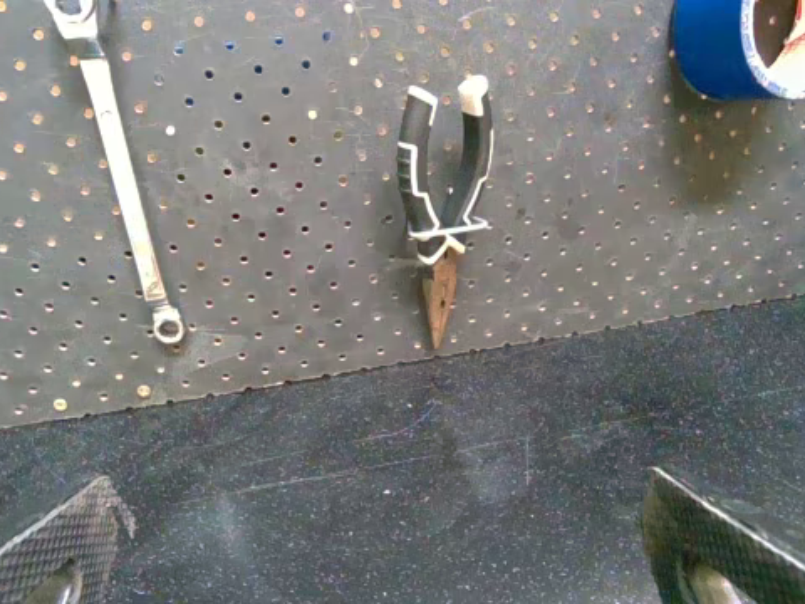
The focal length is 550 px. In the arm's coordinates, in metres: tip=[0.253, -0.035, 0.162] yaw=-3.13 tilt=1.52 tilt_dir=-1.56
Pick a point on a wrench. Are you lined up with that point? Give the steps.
Wrench: pixel (126, 177)
Spot straight below the gripper: below the picture
Gap right in the picture ≈ -0.143 m
Gap up in the picture ≈ 0.212 m
Picture right, in the arm's axes = (cos(yaw), sin(yaw)) = (cos(-3.13), sin(-3.13)) = (-1.000, -0.012)
Picture up, in the arm's axes = (-sin(yaw), cos(yaw)) = (0.012, -1.000)
Move = gap right · picture right + gap up · picture up = -0.143 · (-1.000, -0.012) + 0.212 · (0.012, -1.000) = (0.146, -0.210) m
New position = tip + move = (0.253, -0.035) + (0.146, -0.210) = (0.399, -0.245) m
Length of the move = √(0.146² + (-0.210)²) = 0.256 m
Lined up (within 0.02 m)? 0.256 ≥ 0.02, so no
